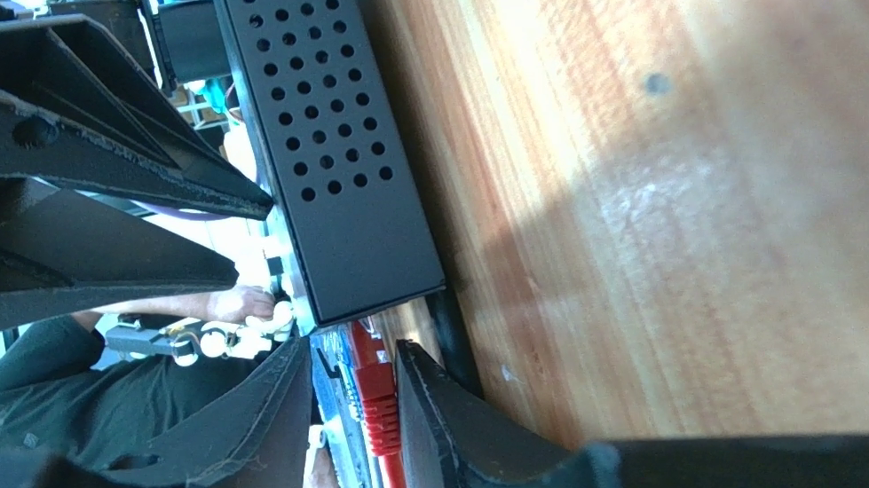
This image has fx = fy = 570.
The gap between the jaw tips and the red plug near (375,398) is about 1.4 cm.
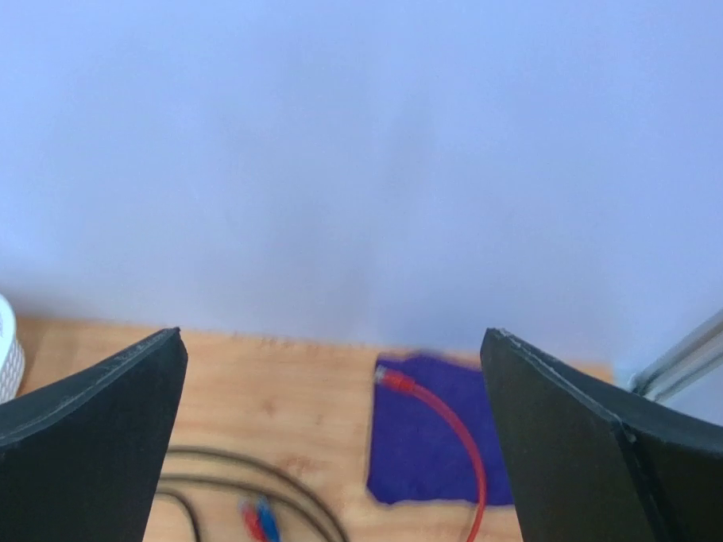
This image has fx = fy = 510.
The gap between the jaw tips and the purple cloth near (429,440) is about 43.7 cm.
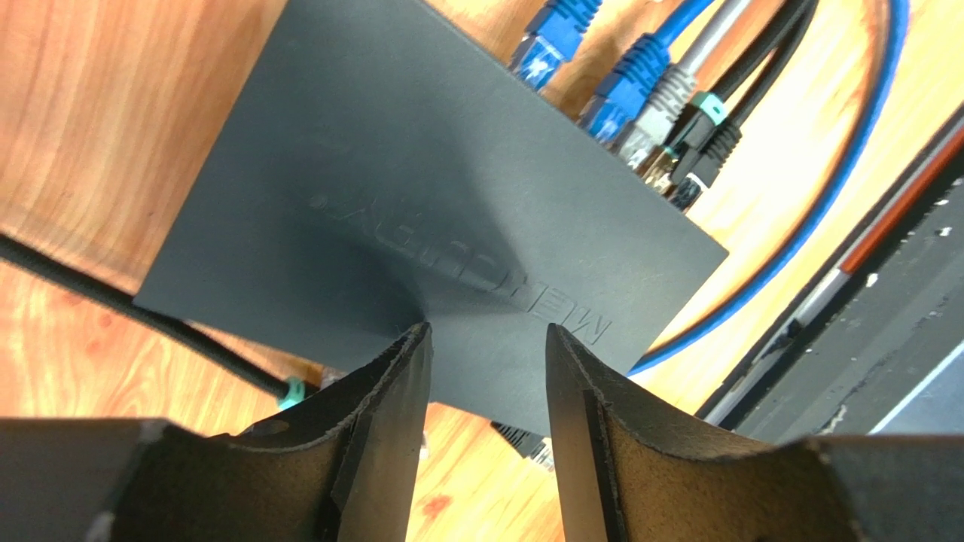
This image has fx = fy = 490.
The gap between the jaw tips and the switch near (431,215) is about 4.1 cm.
